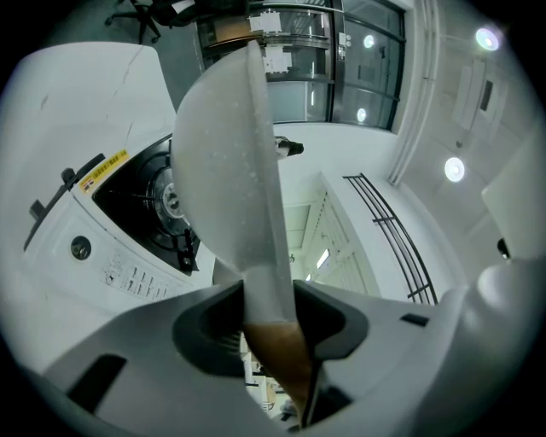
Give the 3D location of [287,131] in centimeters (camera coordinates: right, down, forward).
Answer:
(33.7, -174.9, 233.6)

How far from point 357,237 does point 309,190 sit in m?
1.961

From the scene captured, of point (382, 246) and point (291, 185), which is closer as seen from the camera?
point (382, 246)

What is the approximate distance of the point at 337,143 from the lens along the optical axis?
2.483 meters

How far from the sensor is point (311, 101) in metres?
2.044

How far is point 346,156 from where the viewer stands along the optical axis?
2.698 meters

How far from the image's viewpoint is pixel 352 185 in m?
2.830

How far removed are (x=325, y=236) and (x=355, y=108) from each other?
3.170 meters

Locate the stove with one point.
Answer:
[94, 240]

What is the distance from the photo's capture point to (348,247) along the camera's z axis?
2.218m

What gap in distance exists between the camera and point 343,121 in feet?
7.642

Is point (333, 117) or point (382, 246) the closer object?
point (382, 246)

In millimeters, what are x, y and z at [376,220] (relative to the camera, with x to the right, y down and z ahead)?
(2047, 65, 2095)

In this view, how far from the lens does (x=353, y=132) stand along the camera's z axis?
2.269 m

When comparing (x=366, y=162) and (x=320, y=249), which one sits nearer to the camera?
(x=366, y=162)

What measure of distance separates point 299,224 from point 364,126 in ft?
11.887

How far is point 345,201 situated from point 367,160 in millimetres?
1644

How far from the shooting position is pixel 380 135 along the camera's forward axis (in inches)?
87.33
